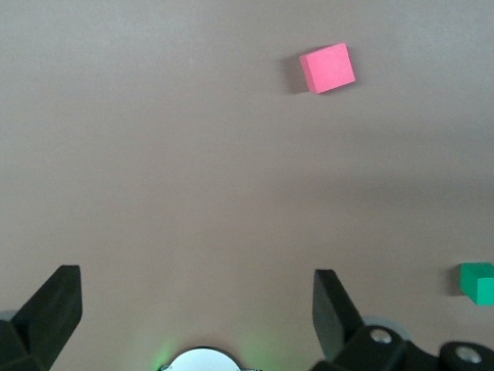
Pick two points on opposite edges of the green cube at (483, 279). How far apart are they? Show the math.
Real span ≈ 7.0 cm
Edges: (483, 263), (483, 306)
Span in the image = 306 − 263 = 43 px
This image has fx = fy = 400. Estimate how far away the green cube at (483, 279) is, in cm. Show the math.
Depth = focal length × real span / span in the image = 400 × 7.0 / 43 = 65.1 cm
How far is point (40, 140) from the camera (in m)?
0.682
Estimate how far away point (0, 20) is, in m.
0.647
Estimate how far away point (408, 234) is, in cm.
68.4
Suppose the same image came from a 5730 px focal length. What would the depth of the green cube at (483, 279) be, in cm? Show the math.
Depth = focal length × real span / span in the image = 5730 × 7.0 / 43 = 932.8 cm
